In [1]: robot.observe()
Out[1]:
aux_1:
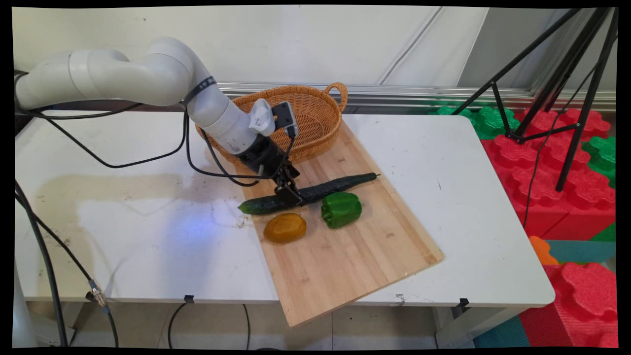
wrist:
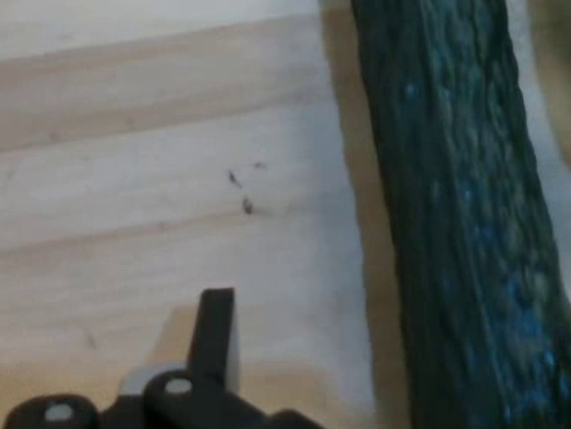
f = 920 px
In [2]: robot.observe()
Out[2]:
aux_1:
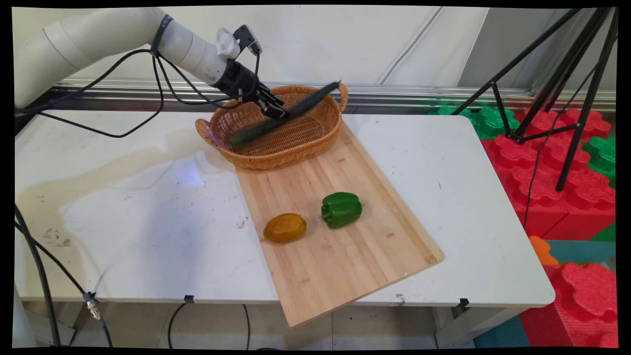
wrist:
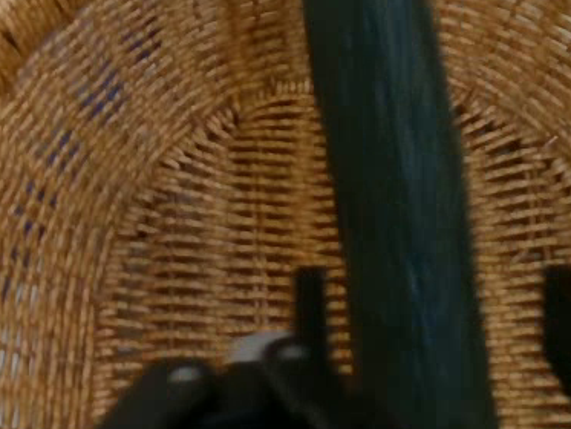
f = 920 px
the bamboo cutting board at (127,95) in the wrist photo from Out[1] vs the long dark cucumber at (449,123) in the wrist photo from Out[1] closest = the long dark cucumber
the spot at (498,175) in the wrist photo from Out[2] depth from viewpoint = 31.9cm
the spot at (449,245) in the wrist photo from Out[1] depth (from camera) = 19.5cm
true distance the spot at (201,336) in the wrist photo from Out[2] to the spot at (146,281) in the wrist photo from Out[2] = 2.6cm
